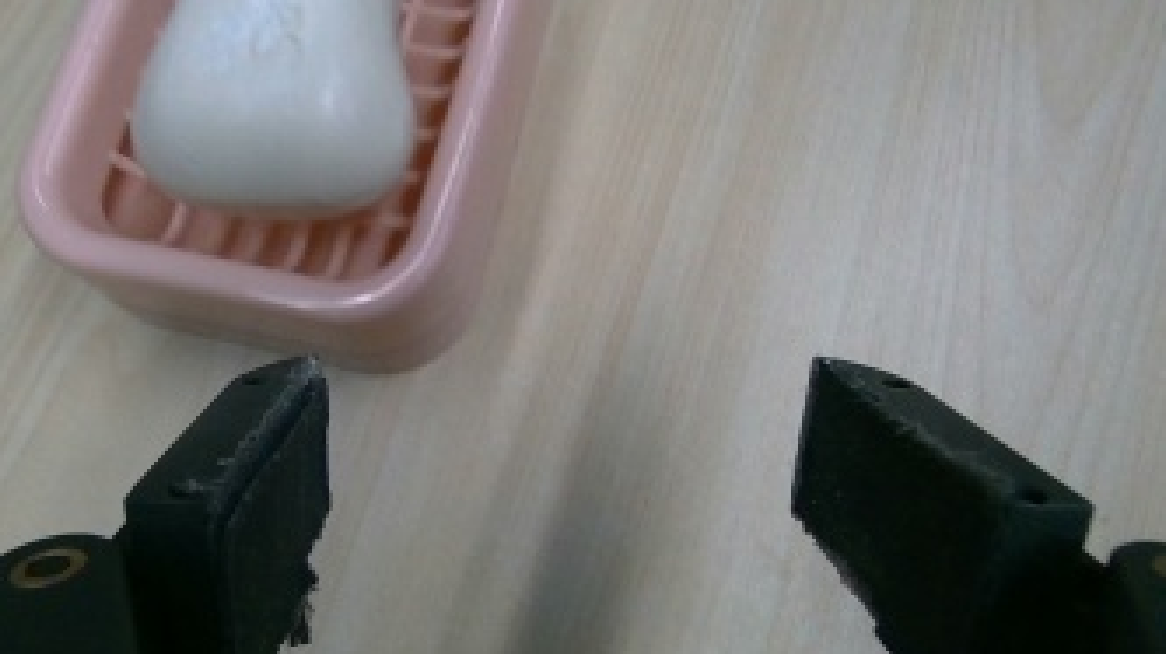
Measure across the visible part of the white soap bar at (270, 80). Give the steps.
True span ≈ 4.6 cm
Edges: (141, 80), (407, 80)
Span in the image = 407 - 141 = 266 px
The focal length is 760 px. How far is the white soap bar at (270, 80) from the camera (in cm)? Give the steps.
Depth = focal length × true span / span in the image = 760 × 4.6 / 266 = 13.1 cm
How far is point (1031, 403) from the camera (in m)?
0.15
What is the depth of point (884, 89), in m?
0.17
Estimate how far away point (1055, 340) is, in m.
0.16
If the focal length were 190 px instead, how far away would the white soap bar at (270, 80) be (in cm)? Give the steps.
Depth = focal length × true span / span in the image = 190 × 4.6 / 266 = 3.3 cm
